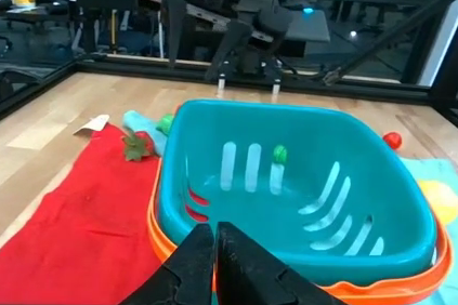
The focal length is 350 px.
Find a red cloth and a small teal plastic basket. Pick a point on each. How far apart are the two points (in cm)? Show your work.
Red cloth: at (76, 261), depth ≈ 27.4 cm
Small teal plastic basket: at (331, 207), depth ≈ 32.3 cm
Offset across the image ≈ 22.5 cm
Depth offset = 32.3 − 27.4 = 4.9 cm
Distance = √(offset across the image² + depth offset²) = √(22.5² + 4.9²) = 23.0 cm
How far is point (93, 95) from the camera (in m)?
0.604
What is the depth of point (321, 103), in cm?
63.7
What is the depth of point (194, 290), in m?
0.063
